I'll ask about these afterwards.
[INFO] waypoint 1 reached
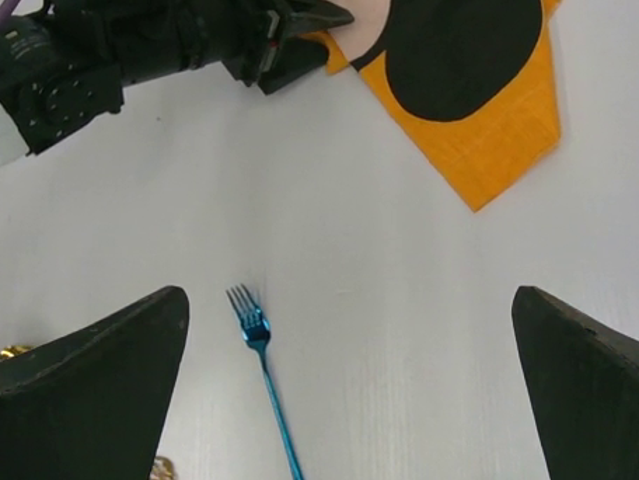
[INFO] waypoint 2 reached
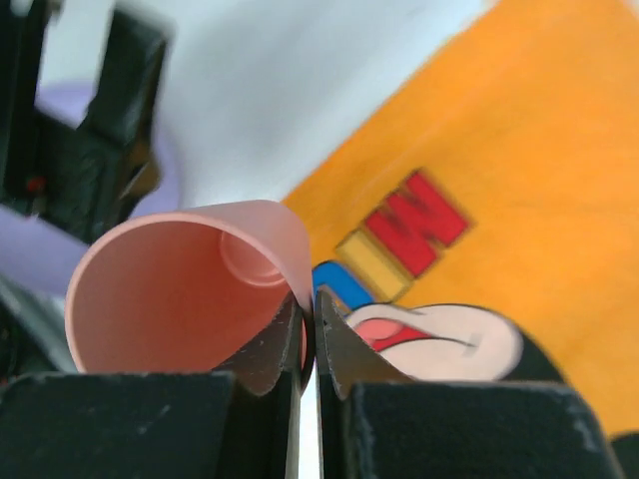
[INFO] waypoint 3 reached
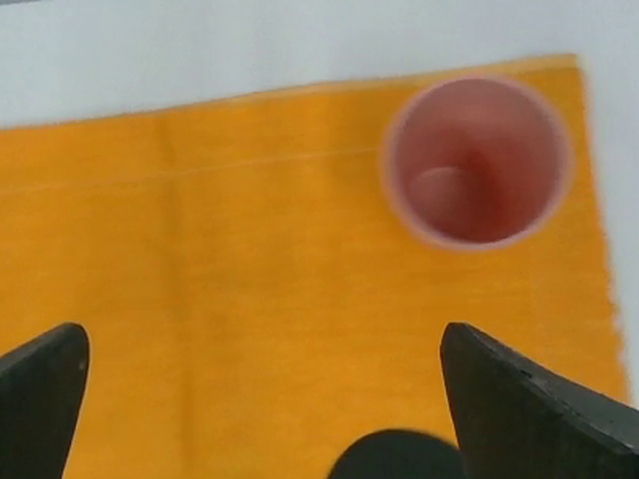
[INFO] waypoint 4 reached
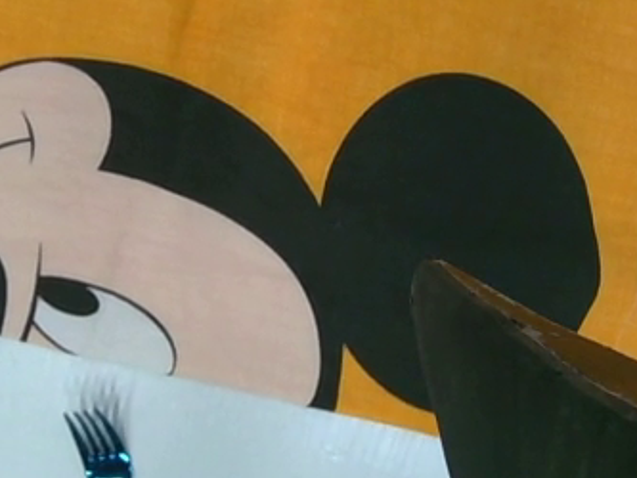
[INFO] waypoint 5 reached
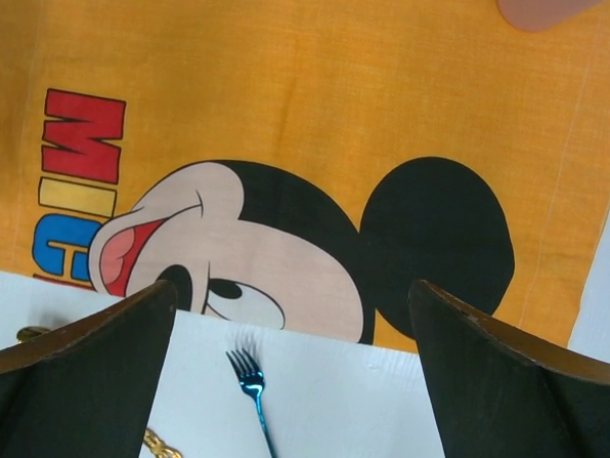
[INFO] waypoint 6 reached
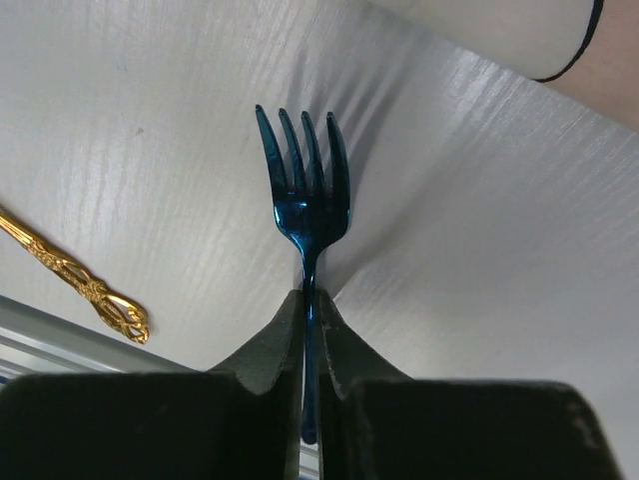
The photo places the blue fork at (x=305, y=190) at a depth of 112 millimeters.
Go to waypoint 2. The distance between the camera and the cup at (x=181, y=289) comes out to 190 millimeters.
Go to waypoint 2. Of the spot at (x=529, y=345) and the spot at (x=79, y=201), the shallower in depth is the spot at (x=79, y=201).
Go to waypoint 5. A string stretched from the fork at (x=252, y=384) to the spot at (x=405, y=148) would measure 259 millimeters.
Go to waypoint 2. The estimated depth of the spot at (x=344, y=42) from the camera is 353 millimeters.
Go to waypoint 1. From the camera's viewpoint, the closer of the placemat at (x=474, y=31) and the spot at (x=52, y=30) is the spot at (x=52, y=30).
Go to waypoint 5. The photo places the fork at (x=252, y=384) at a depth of 379 millimeters.
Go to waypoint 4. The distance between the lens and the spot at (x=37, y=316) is 362 millimeters.
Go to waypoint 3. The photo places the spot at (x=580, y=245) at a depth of 418 millimeters.
